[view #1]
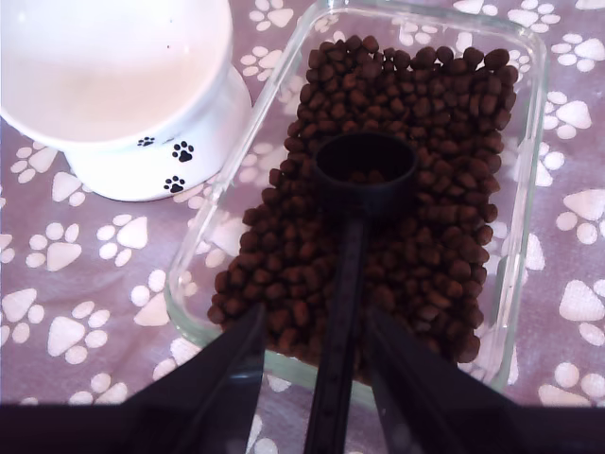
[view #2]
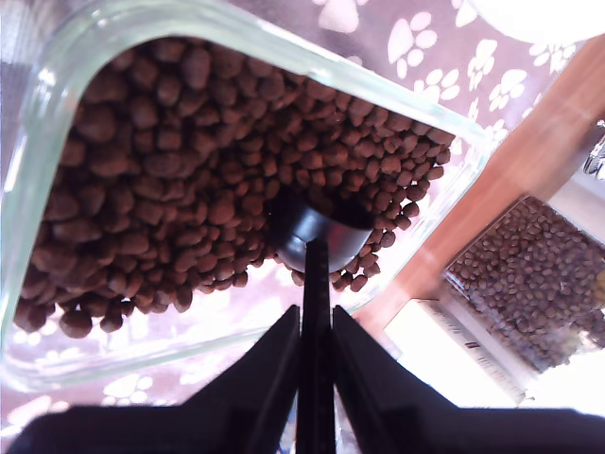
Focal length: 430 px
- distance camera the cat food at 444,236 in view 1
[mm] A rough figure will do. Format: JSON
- {"answer_mm": 175}
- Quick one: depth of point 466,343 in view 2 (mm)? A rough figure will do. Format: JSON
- {"answer_mm": 477}
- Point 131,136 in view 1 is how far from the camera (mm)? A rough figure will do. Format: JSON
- {"answer_mm": 209}
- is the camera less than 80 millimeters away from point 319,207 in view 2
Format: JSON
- {"answer": false}
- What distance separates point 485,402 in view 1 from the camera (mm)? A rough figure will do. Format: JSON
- {"answer_mm": 79}
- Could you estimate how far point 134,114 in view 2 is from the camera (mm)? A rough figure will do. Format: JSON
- {"answer_mm": 106}
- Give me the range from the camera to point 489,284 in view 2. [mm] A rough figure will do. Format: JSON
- {"answer_mm": 459}
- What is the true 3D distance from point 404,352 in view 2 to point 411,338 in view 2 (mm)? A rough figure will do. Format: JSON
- {"answer_mm": 19}
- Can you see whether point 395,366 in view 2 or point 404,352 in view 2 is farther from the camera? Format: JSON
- {"answer": "point 404,352 in view 2"}
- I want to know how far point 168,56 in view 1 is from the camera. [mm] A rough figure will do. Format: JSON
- {"answer_mm": 249}
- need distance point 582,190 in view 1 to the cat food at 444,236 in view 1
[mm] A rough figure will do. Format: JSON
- {"answer_mm": 103}
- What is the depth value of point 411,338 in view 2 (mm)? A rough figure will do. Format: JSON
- {"answer_mm": 491}
